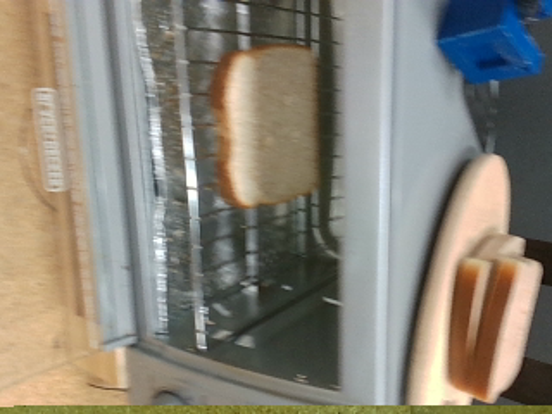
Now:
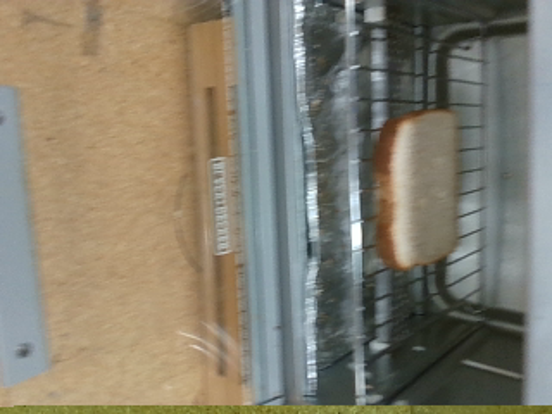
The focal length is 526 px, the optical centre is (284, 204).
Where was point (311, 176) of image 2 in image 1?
[153, 111]
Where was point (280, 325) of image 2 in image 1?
[128, 264]
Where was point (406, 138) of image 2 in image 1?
[244, 73]
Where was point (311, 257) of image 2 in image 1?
[158, 196]
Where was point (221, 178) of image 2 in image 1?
[49, 110]
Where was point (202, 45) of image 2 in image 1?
out of view
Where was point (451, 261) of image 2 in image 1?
[335, 204]
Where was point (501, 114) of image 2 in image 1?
hidden
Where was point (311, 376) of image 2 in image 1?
[162, 315]
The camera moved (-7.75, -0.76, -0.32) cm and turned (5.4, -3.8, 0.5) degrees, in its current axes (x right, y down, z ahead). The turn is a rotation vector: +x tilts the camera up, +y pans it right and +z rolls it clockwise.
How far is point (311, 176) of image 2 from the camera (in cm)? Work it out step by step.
Match in image 1: (153, 111)
Lens distortion: small
Without the rotation = (153, 111) rotated by (-5.4, 3.8, -0.5) degrees = (190, 163)
Parallax in x = 190 - 311 = -121 px
Pixels from centre = 190 - 284 = -94 px
Depth = (focal length · move right - pixels from centre · move ahead) / parallax = (526 · (-7.75) - (-94) · (-0.32)) / (-121) = (-4076.5 - 30.08) / (-121) = -4106.58 / (-121) = 33.9 cm
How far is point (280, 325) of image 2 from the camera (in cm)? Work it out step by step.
Match in image 1: (128, 264)
Lens distortion: small
Without the rotation = (128, 264) rotated by (-5.4, 3.8, -0.5) degrees = (164, 315)
Parallax in x = 164 - 280 = -116 px
Pixels from centre = 164 - 284 = -120 px
Depth = (focal length · move right - pixels from centre · move ahead) / parallax = (526 · (-7.75) - (-120) · (-0.32)) / (-116) = (-4076.5 - 38.4) / (-116) = -4114.9 / (-116) = 35.5 cm
